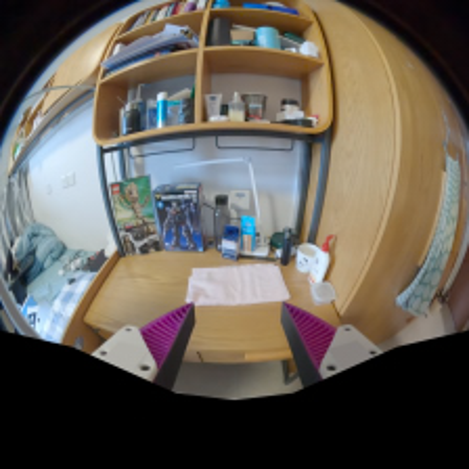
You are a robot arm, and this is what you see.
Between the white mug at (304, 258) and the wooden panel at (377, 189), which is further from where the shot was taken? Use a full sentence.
Between the wooden panel at (377, 189) and the white mug at (304, 258), the more distant from the lens is the white mug.
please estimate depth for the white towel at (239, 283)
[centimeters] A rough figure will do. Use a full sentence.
Seen from the camera, the white towel at (239, 283) lies at a depth of 66 centimeters.
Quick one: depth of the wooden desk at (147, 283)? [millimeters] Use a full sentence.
The distance between the lens and the wooden desk at (147, 283) is 648 millimeters.
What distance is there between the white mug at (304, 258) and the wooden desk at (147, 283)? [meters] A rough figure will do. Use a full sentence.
Measured point to point, the white mug at (304, 258) and the wooden desk at (147, 283) are 0.62 meters apart.
